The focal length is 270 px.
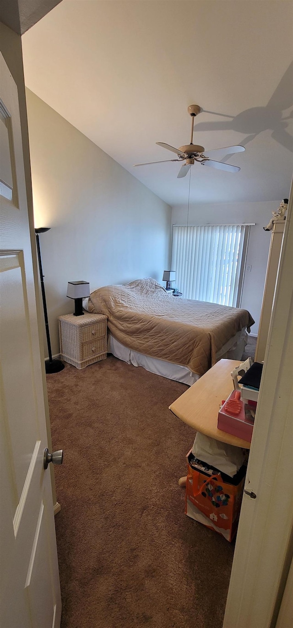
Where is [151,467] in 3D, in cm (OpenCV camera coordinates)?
(4, 105, 183)

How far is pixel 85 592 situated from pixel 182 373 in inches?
78.1

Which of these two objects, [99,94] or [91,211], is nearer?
[99,94]

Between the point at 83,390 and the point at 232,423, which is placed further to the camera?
the point at 83,390

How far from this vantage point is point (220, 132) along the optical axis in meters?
2.71

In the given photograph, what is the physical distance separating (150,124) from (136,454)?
10.5ft

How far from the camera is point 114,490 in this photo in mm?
1644

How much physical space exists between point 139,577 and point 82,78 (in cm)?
366

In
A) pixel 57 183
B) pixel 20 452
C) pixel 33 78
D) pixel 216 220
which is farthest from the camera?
pixel 216 220

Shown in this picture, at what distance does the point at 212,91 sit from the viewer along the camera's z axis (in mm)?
2221

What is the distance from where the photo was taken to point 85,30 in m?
2.00

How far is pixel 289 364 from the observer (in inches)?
23.4

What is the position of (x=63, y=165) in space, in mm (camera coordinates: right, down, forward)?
(-997, -1787, 3211)

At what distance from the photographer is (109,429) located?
2189mm

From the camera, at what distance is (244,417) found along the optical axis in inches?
44.8

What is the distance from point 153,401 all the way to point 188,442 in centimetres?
61

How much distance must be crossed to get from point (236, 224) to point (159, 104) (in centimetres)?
255

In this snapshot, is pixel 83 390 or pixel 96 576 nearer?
pixel 96 576

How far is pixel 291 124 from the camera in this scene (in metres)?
2.37

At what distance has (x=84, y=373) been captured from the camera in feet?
10.3

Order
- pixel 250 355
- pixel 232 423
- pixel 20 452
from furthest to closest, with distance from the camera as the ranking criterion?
1. pixel 250 355
2. pixel 232 423
3. pixel 20 452

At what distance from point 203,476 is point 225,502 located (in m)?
0.15

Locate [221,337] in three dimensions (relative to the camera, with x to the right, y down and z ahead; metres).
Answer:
(0.80, 0.25, 2.86)
